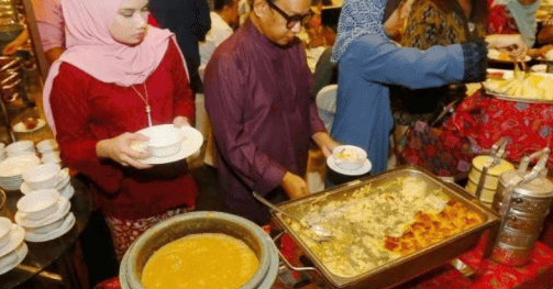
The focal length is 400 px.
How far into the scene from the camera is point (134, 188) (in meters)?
1.74

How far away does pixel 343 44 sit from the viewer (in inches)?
72.8

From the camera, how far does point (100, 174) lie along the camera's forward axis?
1589 mm

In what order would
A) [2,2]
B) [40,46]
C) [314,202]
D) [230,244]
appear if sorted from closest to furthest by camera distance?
[230,244] → [314,202] → [40,46] → [2,2]

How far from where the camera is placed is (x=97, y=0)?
1.37 m

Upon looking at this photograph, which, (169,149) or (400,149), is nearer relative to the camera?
(169,149)

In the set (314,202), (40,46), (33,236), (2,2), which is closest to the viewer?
(314,202)

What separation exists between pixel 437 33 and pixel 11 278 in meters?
2.07

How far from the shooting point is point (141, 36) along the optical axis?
1.45m

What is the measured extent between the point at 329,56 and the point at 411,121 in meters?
0.81

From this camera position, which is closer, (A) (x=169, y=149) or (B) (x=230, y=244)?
(B) (x=230, y=244)

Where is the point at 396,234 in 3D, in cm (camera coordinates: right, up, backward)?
(37, -28, -125)

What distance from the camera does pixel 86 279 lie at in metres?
2.48

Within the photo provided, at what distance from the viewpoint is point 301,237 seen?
1.16m

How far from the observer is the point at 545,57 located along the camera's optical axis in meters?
2.72

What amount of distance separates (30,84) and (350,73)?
3.79 m

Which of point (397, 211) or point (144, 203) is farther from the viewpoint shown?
point (144, 203)

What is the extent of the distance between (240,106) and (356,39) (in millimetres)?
620

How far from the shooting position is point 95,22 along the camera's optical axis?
145cm

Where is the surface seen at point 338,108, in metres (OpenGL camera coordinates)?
(0.33, 0.19, -2.09)

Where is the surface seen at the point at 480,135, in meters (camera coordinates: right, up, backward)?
(0.96, 0.04, -1.84)

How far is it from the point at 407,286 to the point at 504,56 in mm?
2118

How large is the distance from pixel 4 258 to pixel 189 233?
33.5 inches
